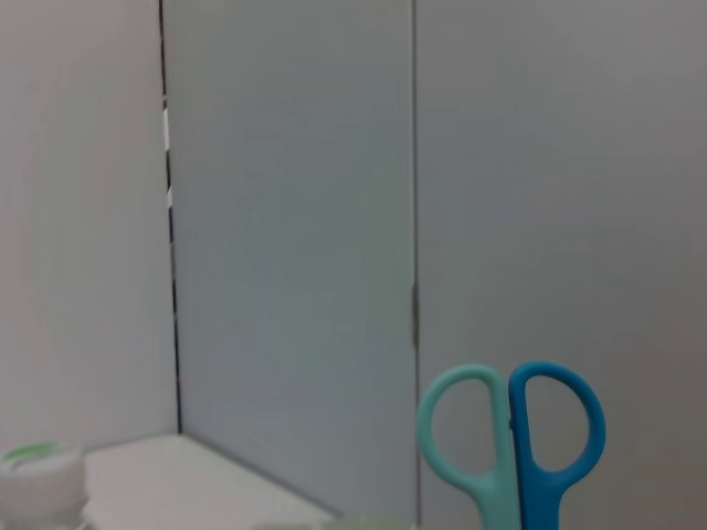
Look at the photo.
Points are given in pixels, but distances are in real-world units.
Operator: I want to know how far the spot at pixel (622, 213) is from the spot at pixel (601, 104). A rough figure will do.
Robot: Roughly 6 cm
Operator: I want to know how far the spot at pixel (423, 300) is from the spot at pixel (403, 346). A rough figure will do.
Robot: Roughly 4 cm
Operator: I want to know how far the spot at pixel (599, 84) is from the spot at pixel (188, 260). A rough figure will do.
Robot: Roughly 52 cm
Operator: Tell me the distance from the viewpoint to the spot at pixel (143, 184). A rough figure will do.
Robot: Roughly 76 cm
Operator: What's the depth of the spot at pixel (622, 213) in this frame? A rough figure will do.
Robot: Roughly 36 cm
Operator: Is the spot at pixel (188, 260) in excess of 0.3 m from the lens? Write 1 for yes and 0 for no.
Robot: 1
